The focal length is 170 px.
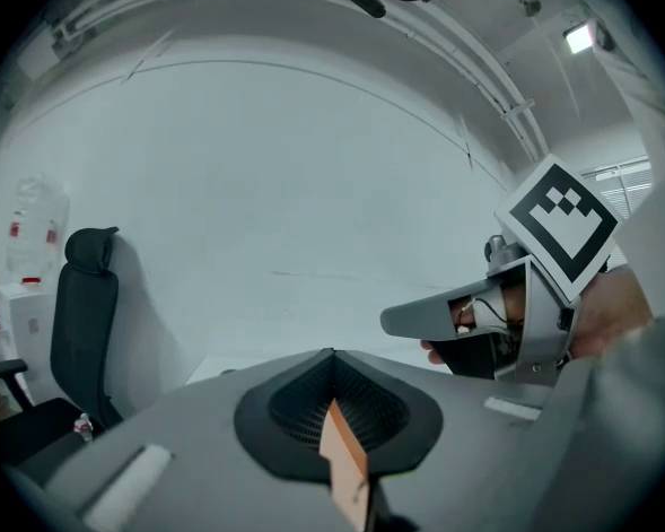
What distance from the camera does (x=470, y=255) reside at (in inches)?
35.25

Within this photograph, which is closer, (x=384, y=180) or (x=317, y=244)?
(x=317, y=244)

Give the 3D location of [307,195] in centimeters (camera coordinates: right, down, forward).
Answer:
(-9.2, -25.9, 60.0)

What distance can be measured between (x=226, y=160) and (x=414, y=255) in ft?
2.857

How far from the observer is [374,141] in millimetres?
718

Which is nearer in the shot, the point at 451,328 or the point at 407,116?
the point at 451,328

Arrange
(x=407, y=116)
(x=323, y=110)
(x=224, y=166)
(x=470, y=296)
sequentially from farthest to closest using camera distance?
(x=407, y=116) → (x=323, y=110) → (x=224, y=166) → (x=470, y=296)

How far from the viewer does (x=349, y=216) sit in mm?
648

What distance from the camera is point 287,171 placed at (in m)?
0.581

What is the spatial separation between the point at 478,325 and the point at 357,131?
0.914 meters

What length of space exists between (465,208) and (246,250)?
126.3 cm

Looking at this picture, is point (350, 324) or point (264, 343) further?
point (350, 324)

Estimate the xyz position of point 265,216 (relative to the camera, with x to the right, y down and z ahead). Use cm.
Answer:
(-22.8, -17.0, 55.1)

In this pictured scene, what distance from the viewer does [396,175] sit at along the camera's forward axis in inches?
29.19

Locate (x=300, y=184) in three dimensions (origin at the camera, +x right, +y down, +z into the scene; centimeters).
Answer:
(-11.8, -30.3, 59.4)

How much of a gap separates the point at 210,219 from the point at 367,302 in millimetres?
639

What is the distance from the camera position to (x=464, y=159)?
0.995 meters

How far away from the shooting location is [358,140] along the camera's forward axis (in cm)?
68.9

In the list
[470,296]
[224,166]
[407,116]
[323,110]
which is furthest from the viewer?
[407,116]

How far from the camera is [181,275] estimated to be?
452mm

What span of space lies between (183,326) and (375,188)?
35.66 inches

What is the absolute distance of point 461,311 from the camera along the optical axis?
0.098 meters

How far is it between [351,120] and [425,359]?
1150mm
